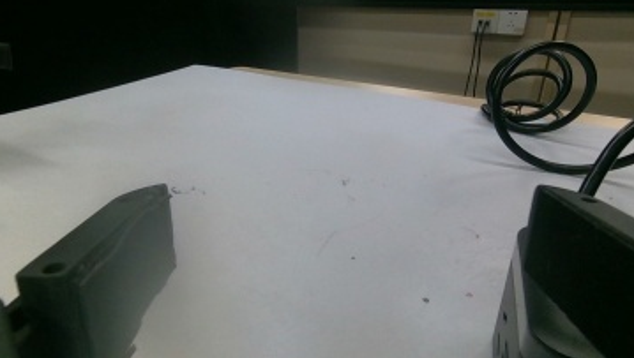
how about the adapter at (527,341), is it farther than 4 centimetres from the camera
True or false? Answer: true
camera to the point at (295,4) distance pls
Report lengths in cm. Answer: Around 142.8 centimetres.
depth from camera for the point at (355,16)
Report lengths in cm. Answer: The point at (355,16) sits about 160.3 centimetres away.
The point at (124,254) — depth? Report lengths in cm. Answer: Around 6.9 centimetres.
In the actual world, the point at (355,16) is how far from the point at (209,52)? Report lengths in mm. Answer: I get 735 millimetres.
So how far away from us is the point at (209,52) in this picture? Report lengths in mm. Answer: 1143 millimetres.
